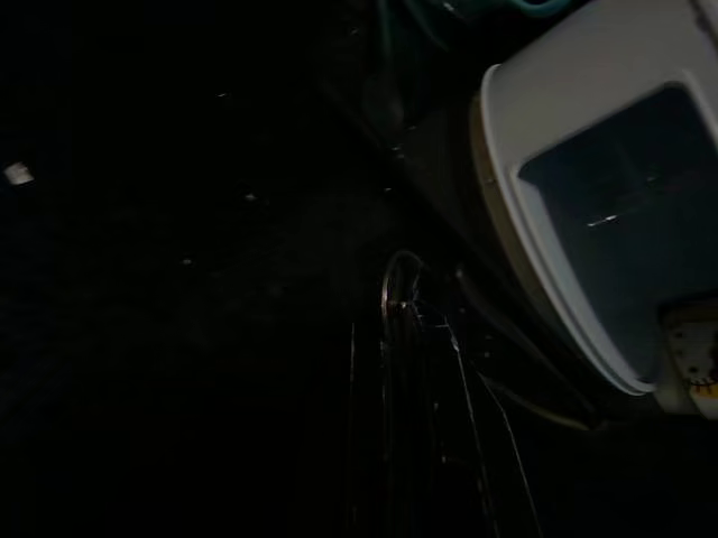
pixel (373, 203) z-depth (m):
0.221
pixel (482, 478) camera range (m):
0.064
estimated depth of pixel (356, 333) (m):
0.081
pixel (431, 418)-to-pixel (565, 296) depth gap (m):
0.198
Euclidean pixel (373, 203)–pixel (356, 333) (m):
0.146
pixel (316, 281) distance from viewpoint (m):
0.174
pixel (184, 317) distance to camera (m):
0.144
